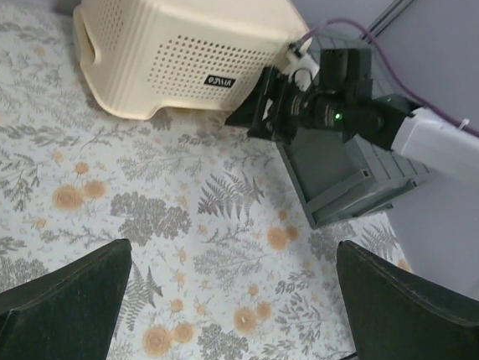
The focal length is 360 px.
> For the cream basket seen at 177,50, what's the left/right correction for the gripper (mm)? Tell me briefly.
Looks like 86 mm to the left.
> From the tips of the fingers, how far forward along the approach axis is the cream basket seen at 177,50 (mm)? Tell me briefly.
Around 398 mm to go.
